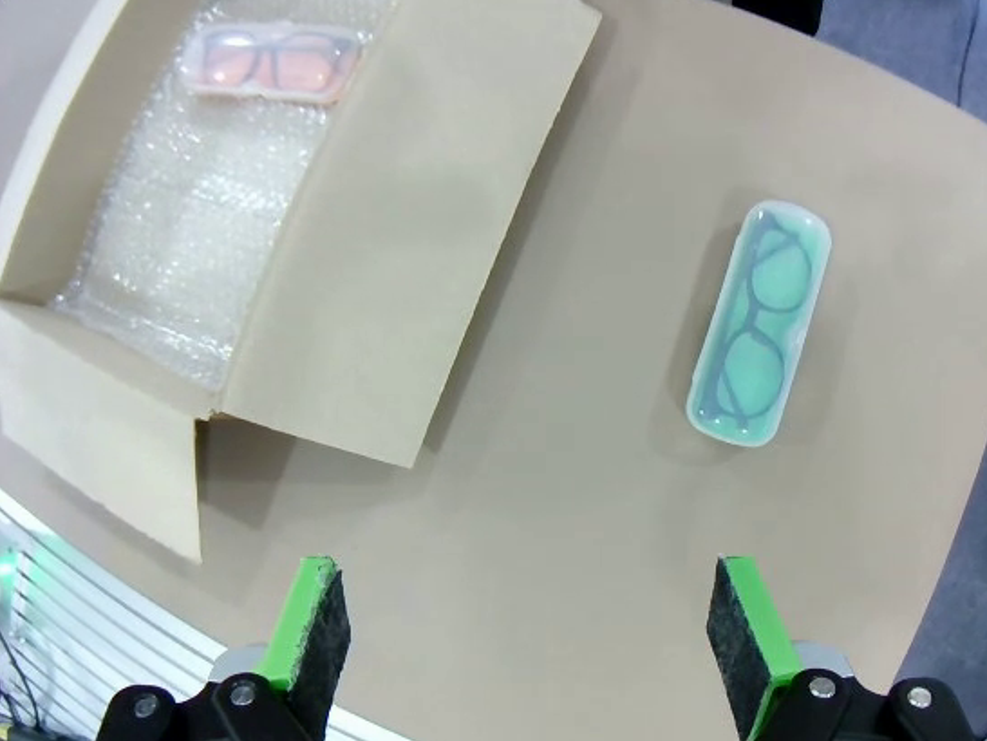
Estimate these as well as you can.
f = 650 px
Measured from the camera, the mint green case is 403 millimetres away.
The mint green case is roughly 60 millimetres across.
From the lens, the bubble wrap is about 436 millimetres away.
